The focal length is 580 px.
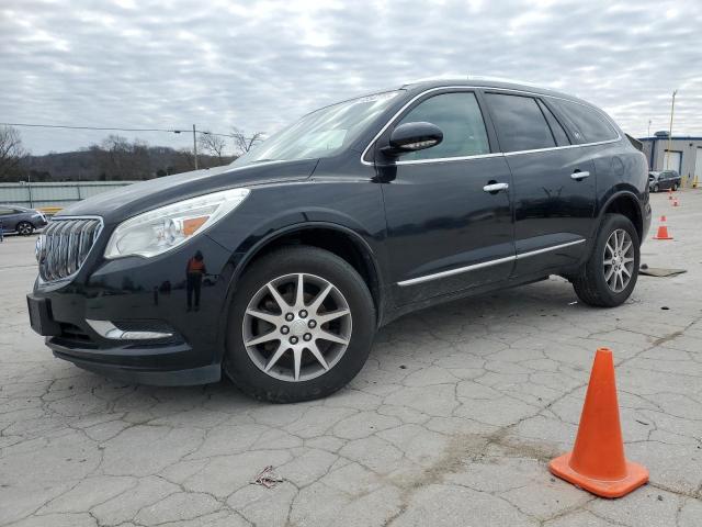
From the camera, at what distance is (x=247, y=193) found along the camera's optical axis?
2.99 metres

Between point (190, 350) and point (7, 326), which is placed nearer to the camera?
point (190, 350)

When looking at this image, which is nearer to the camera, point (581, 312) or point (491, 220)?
point (491, 220)

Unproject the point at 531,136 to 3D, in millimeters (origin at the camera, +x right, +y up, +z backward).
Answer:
(1373, 964, -4398)

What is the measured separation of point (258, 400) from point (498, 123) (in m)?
2.59

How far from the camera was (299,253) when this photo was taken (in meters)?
3.06

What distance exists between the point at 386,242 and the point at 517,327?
5.81ft

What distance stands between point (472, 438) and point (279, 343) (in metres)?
1.08

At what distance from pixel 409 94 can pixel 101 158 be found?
2094 inches

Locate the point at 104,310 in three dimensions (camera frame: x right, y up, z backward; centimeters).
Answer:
(-117, -22, -276)

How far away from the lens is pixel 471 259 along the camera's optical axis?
3.82 meters

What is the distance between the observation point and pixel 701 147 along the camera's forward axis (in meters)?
59.7

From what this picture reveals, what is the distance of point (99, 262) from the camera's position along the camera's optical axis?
278 cm

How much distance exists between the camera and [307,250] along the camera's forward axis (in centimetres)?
309

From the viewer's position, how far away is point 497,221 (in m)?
3.95

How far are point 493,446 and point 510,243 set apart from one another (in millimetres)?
1837

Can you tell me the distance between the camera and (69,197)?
39.8m

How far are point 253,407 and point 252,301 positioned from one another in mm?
600

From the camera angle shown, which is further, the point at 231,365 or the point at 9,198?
the point at 9,198

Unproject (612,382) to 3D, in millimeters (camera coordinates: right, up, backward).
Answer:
(1022, -465, -2258)

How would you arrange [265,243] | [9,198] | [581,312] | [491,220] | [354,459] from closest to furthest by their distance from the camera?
[354,459], [265,243], [491,220], [581,312], [9,198]

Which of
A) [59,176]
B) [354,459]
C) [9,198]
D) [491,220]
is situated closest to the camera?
[354,459]

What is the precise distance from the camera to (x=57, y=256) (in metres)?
3.07
